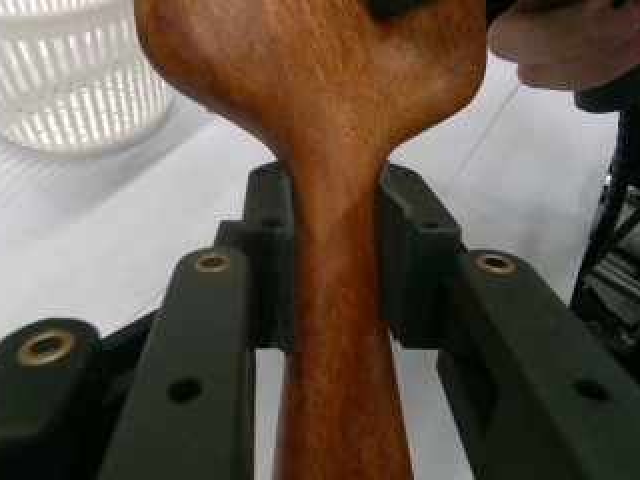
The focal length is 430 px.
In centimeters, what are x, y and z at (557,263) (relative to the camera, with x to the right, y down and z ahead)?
(16.5, 1.6, 30.9)

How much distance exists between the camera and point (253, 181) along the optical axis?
106 millimetres

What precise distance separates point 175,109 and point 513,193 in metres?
0.262

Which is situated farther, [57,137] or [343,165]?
[57,137]

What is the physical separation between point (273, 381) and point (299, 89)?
15.3 centimetres

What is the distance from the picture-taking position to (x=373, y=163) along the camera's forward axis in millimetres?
107

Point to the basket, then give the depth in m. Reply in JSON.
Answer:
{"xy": [37, 69], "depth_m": 0.203}

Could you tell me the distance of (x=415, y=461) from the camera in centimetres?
20.9

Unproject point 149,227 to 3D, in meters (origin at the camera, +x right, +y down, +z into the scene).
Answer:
(-0.099, -0.008, 0.246)

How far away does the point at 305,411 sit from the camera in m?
0.091

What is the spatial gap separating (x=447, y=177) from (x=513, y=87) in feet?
0.588

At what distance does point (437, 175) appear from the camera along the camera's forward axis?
13.02 inches

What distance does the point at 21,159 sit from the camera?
0.251 meters

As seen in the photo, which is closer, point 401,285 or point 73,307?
point 401,285

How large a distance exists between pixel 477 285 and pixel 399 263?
1.9cm

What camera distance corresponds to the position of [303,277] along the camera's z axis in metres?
0.099

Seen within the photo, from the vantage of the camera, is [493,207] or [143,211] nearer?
[143,211]

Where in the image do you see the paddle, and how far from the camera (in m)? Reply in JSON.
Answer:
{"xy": [333, 121], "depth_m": 0.105}

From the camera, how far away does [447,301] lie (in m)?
0.086
